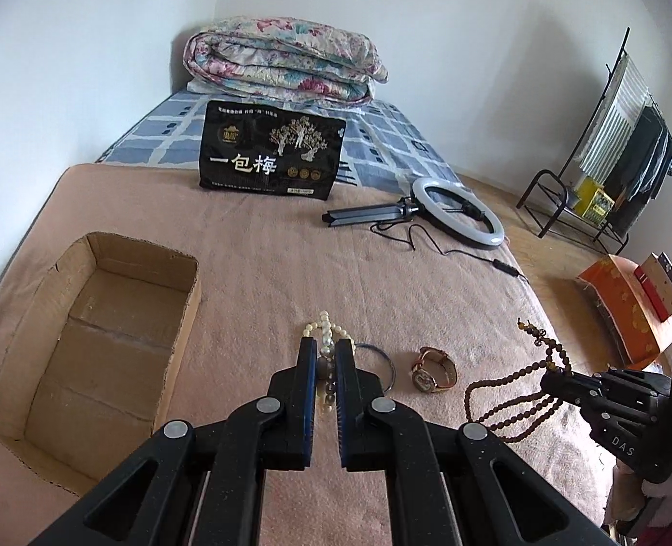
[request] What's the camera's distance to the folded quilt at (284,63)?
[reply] ~85.4cm
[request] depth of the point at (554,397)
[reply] ~17.4cm
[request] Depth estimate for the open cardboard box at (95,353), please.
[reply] ~23.1cm
